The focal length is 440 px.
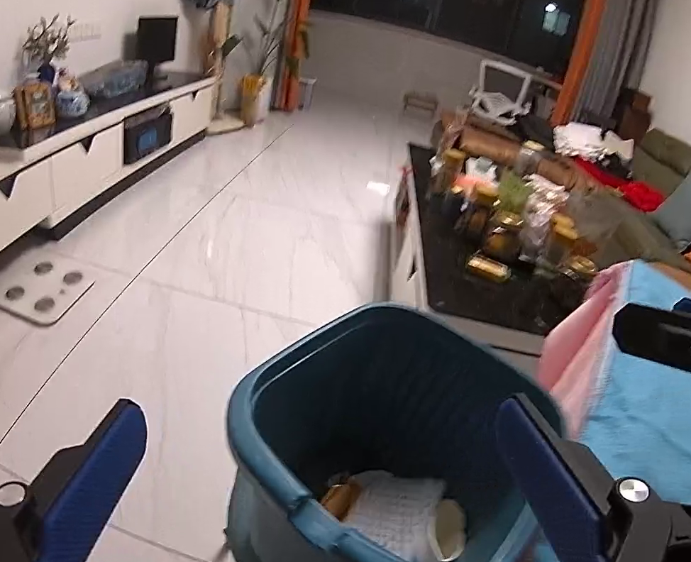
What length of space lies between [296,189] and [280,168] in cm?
30.8

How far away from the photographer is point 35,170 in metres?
1.292

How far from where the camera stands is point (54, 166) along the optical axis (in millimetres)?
1403

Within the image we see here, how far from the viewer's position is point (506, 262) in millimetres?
1159

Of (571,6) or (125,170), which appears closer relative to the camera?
(125,170)

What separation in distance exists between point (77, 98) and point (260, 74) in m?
2.159

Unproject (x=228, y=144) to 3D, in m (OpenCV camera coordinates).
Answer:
(-0.827, -0.975, 2.920)

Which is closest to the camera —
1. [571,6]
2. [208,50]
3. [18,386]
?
[18,386]

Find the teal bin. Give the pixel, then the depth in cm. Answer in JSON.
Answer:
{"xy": [387, 377], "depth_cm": 36.7}

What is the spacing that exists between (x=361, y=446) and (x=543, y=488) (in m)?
0.339

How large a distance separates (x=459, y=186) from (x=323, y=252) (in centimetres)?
77.4

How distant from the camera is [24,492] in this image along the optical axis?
58mm

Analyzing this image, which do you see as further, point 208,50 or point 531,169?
point 208,50

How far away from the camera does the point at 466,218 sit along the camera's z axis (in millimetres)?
1229

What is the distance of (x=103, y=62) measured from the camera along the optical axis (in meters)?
2.031

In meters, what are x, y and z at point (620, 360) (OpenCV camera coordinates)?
(0.203, 0.058, 0.270)

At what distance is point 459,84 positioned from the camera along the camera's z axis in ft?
14.394

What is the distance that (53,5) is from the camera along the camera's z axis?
1.407 m
